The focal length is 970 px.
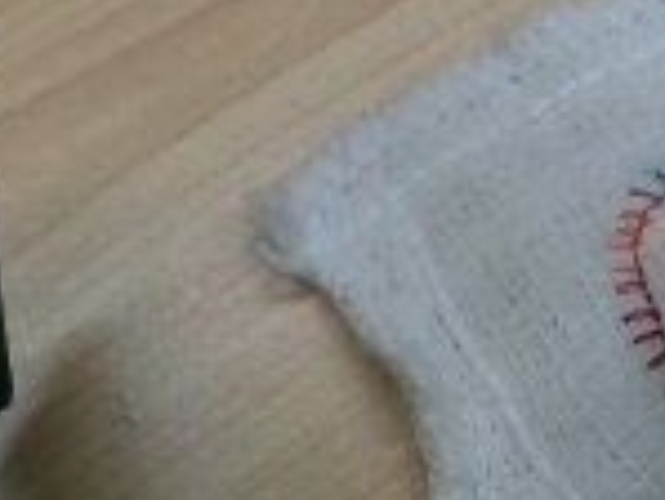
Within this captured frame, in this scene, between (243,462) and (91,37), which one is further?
(91,37)

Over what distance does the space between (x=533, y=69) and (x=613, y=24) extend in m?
0.01

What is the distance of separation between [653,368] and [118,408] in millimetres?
58

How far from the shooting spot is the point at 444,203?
114 millimetres

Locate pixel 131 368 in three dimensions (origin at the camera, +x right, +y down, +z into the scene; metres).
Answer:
(-0.022, 0.013, 0.106)

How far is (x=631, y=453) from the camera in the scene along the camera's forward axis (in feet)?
0.33

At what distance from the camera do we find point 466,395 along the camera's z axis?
4.10 inches

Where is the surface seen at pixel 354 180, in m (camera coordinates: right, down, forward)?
(0.003, -0.008, 0.115)

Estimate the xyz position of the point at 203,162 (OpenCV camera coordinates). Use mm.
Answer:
(-16, -10, 116)

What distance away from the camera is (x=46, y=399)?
0.10 meters

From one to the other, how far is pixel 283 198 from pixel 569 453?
43mm

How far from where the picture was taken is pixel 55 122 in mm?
119

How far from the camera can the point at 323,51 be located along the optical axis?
4.82 inches

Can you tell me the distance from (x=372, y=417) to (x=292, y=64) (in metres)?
0.05

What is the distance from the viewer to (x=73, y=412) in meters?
0.10

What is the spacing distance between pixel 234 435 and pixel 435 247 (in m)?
0.03

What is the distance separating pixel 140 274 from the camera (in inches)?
4.35

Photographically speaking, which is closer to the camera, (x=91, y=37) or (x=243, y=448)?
(x=243, y=448)

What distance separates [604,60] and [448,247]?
0.03 metres

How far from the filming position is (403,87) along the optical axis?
0.394 feet
